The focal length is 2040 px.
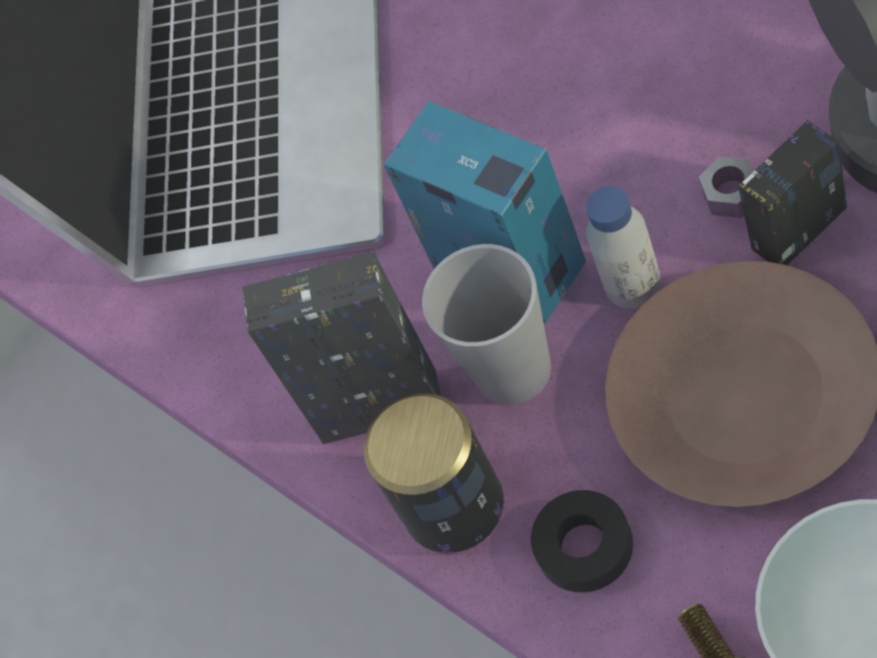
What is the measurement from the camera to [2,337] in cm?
269.2

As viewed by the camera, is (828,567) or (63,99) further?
(63,99)

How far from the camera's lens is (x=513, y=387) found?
1.450m

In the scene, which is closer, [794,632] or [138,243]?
[794,632]

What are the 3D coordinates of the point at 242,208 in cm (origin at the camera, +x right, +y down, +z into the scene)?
(-15.4, -9.5, 160.6)

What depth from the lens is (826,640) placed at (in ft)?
4.379

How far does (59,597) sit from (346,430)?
45.25 inches

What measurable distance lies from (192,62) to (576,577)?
1.901 feet

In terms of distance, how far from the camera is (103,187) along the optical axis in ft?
5.240

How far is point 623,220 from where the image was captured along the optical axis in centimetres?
140.7

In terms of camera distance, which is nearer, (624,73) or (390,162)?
(390,162)

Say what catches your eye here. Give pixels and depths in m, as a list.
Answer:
- can (434, 473): 1.343 m

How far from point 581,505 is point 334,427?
19.6cm

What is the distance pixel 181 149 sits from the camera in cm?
164.9

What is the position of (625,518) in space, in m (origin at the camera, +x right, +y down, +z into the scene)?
(0.128, 0.129, 1.394)

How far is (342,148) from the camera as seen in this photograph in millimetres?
1612

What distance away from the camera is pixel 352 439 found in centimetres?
149.8

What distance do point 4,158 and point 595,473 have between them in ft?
1.593
